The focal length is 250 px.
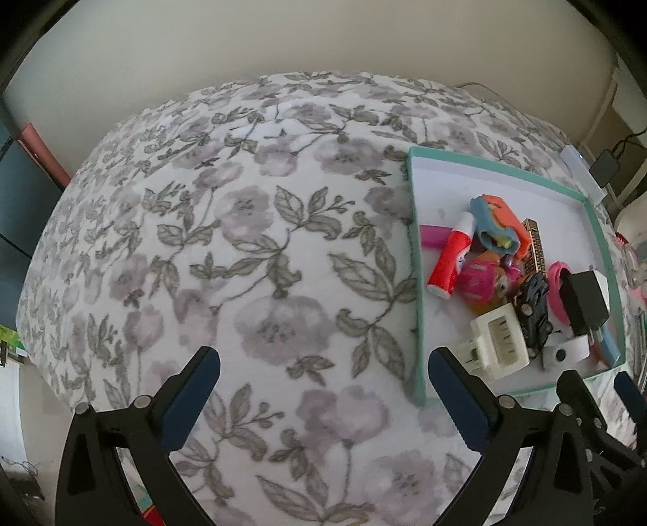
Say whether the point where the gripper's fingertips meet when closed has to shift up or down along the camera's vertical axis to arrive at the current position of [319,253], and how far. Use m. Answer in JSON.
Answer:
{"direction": "up", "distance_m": 0.057}

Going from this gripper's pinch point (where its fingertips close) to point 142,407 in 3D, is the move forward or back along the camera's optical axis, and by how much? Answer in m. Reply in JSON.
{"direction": "back", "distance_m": 0.073}

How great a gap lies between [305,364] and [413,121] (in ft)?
1.079

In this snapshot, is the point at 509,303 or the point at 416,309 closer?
the point at 509,303

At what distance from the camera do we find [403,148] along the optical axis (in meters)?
0.248

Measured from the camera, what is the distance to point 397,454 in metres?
0.146

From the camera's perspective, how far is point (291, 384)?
17.6cm

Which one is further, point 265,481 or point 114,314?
point 114,314

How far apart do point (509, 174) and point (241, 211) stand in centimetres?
30.9

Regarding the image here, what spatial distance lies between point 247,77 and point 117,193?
369 mm

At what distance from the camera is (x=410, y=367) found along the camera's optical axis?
0.566ft

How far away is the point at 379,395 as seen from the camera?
167mm

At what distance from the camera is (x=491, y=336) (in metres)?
0.150

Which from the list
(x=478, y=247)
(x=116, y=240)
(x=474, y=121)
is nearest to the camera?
(x=478, y=247)

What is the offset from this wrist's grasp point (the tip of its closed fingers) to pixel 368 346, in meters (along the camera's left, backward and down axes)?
(-0.036, -0.052, 0.018)

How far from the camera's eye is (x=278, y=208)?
9.43 inches

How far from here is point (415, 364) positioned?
173 millimetres

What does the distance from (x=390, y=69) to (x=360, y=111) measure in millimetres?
209

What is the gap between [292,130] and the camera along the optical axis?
0.285m

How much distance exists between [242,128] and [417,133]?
0.236 m

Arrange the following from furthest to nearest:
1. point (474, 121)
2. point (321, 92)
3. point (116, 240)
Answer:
point (321, 92) → point (474, 121) → point (116, 240)

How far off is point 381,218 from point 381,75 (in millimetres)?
358

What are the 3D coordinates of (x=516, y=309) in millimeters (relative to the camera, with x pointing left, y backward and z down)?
(-147, -144, 23)

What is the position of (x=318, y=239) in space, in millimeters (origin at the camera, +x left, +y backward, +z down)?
(3, -222, -34)

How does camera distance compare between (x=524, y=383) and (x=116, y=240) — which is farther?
(x=116, y=240)

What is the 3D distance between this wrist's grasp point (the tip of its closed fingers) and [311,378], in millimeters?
63

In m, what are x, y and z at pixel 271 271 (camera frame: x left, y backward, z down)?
(0.045, -0.214, -0.006)
